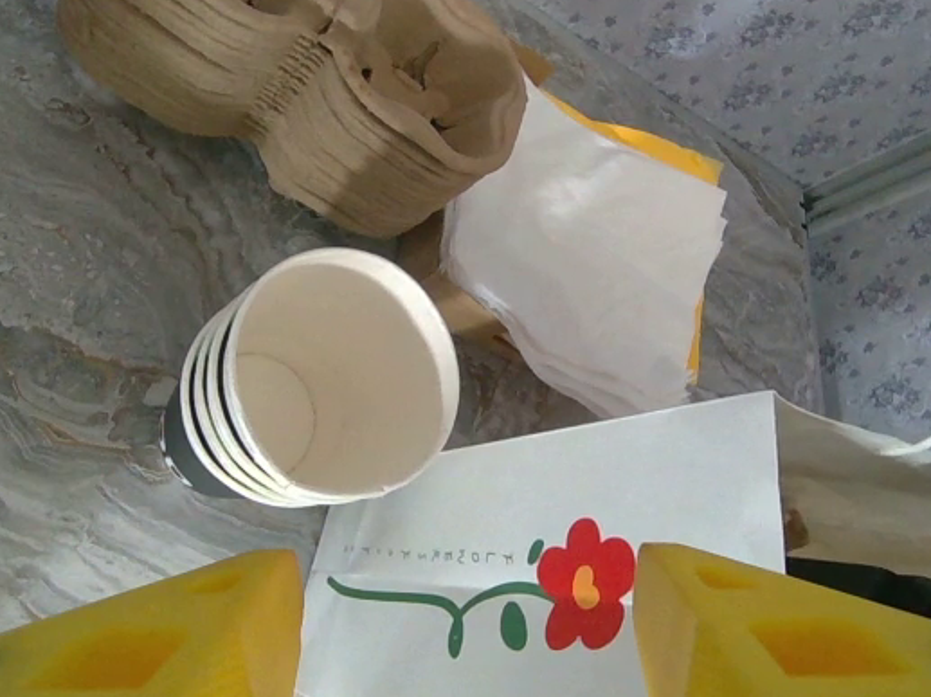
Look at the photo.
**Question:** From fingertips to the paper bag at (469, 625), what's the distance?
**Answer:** roughly 182 mm

